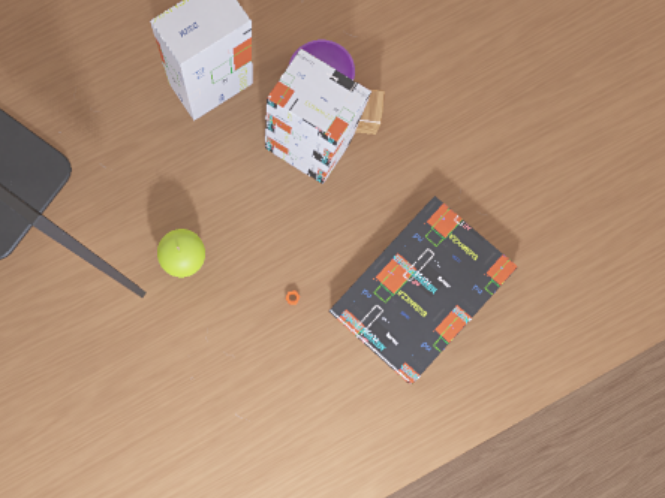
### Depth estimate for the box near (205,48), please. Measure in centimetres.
76.0 cm

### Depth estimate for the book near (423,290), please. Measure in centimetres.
88.4 cm

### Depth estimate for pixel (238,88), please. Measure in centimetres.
92.1 cm

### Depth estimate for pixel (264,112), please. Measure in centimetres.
93.1 cm

